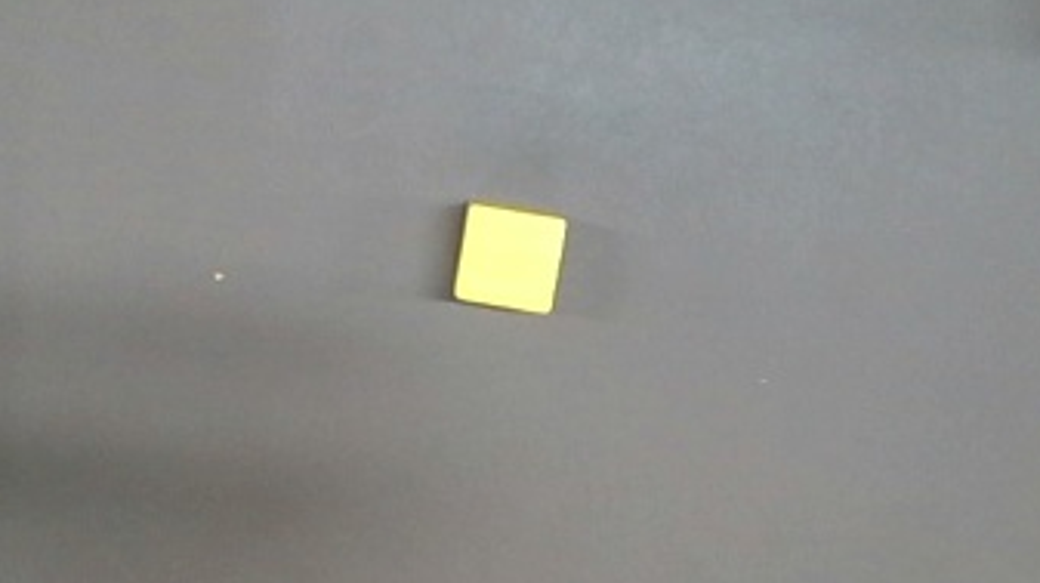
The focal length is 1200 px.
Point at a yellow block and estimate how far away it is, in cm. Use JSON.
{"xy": [513, 251], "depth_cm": 60.3}
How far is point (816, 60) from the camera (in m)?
0.634
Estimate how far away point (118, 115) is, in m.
0.642
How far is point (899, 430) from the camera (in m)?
0.662
